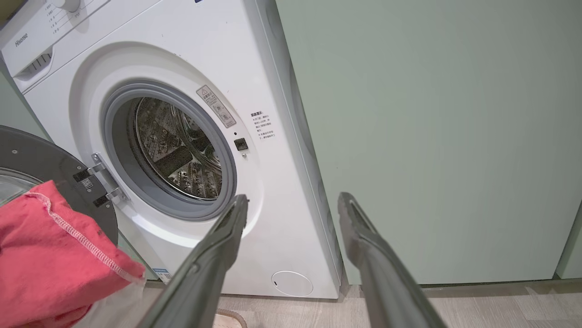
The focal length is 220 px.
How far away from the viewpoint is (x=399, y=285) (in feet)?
0.201

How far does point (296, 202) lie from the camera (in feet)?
1.452

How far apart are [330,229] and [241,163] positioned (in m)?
0.241

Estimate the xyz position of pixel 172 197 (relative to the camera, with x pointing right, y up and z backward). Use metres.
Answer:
(-0.324, -0.090, -0.605)

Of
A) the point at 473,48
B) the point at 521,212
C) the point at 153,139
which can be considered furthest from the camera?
the point at 153,139

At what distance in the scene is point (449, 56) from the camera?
28.1cm

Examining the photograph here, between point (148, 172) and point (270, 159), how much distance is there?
402mm

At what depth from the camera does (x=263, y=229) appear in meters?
0.502

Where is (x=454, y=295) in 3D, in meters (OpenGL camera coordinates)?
(0.399, -0.319, -0.525)

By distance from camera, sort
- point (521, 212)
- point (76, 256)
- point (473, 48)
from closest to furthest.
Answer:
point (76, 256)
point (473, 48)
point (521, 212)

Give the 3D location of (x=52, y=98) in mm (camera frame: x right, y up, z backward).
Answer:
(-526, 145, -464)

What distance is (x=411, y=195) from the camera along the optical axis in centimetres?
38.7

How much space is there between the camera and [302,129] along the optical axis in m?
0.382

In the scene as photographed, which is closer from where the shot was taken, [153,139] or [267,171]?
[267,171]

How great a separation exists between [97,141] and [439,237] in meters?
0.778

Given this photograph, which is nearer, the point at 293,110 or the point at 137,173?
the point at 293,110

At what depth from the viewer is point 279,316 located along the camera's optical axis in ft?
1.976

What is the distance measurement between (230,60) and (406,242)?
461mm

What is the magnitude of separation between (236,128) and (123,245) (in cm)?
60.2

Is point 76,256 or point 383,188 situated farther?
point 383,188

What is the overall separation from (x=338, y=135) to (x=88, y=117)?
21.66 inches

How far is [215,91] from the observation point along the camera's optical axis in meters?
0.383

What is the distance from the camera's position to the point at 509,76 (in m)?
0.277
